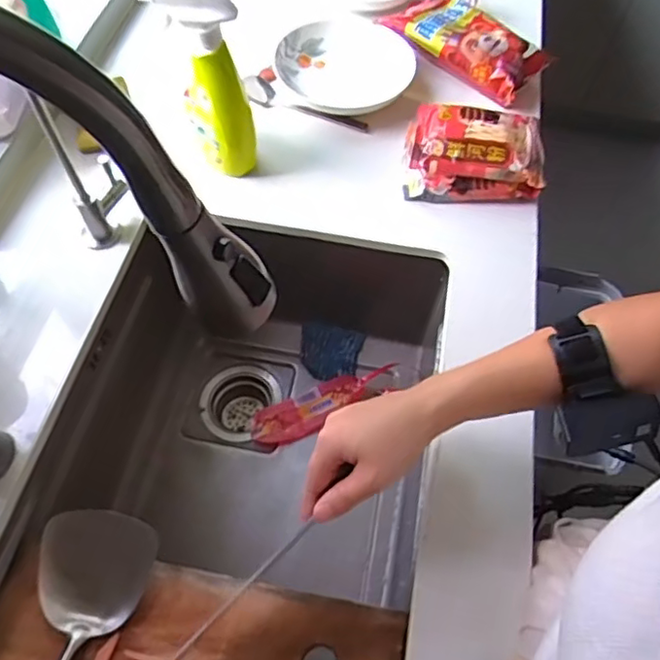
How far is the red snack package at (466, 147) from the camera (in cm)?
72.6
